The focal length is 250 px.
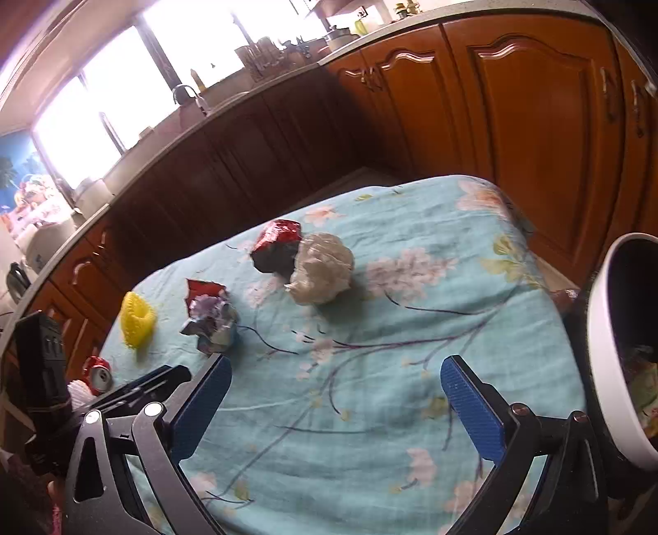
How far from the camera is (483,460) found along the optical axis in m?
0.100

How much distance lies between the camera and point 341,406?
16.3 cm

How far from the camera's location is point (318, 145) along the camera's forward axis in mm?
1276

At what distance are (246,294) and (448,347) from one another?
236 millimetres

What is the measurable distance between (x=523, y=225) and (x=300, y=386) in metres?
0.408

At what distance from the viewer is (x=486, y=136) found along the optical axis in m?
0.522

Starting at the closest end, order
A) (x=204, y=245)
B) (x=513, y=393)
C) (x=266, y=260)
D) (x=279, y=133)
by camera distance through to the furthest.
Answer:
(x=513, y=393) < (x=266, y=260) < (x=279, y=133) < (x=204, y=245)

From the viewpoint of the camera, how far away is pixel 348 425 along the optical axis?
152mm

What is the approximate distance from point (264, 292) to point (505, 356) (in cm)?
24.9

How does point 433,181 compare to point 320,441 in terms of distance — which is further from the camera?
point 433,181

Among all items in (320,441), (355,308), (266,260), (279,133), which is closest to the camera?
(320,441)

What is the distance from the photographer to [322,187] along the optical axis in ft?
4.713

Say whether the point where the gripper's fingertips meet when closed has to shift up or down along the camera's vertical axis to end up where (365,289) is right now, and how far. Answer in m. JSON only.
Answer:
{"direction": "up", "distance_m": 0.031}

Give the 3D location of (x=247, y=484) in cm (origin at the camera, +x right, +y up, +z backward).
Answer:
(-6.6, -15.5, -14.1)

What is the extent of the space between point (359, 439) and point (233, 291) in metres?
0.246

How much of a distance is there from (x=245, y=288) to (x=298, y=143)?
47.64 inches

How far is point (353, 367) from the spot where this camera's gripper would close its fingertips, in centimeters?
6.0

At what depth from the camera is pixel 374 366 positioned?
0.174m

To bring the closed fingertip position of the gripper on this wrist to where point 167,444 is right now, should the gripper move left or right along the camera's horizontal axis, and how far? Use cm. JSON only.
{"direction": "left", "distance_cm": 5.1}

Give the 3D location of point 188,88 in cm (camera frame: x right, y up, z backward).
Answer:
(-98.7, 131.9, -112.5)

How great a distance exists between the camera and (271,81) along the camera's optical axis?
3.215ft

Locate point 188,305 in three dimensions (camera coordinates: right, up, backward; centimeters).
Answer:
(-18.1, -2.9, -28.0)

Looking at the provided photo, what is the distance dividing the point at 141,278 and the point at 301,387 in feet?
4.697

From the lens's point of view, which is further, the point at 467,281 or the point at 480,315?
the point at 467,281

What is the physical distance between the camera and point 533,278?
15.5 centimetres

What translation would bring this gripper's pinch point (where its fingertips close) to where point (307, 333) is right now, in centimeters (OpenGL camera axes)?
(-2.4, -0.8, -9.2)

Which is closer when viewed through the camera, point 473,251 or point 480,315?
point 480,315
